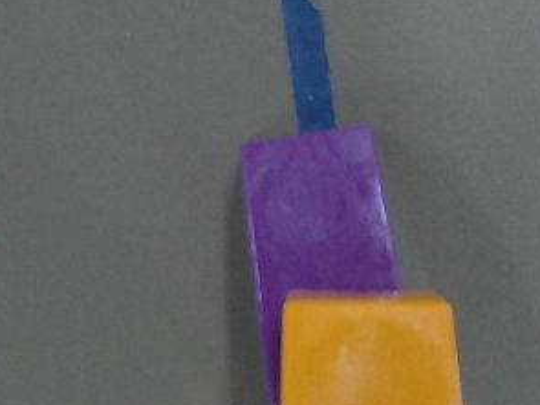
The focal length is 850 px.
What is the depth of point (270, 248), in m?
0.191
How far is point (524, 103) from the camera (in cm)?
21.1
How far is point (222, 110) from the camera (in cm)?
21.2
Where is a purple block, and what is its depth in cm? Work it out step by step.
Pixel: (319, 226)
Edge pixels: (257, 279), (395, 259)
Apparent span = sqrt((395 - 257)^2 + (279 - 259)^2) = 139 px
True span: about 3.1 cm
Distance = focal length * true span / apparent span = 850 * 3.1 / 139 = 19.0 cm
